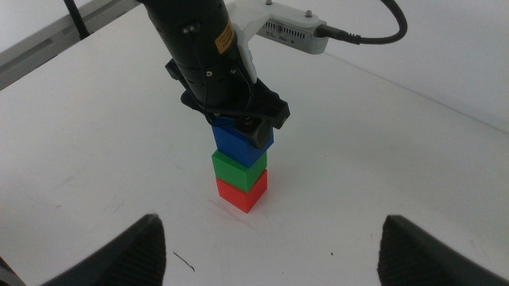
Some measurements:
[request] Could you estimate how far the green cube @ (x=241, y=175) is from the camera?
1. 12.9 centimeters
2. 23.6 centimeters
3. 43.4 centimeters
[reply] 3.
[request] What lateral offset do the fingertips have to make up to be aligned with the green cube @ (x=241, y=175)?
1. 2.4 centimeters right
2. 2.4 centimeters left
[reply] 2.
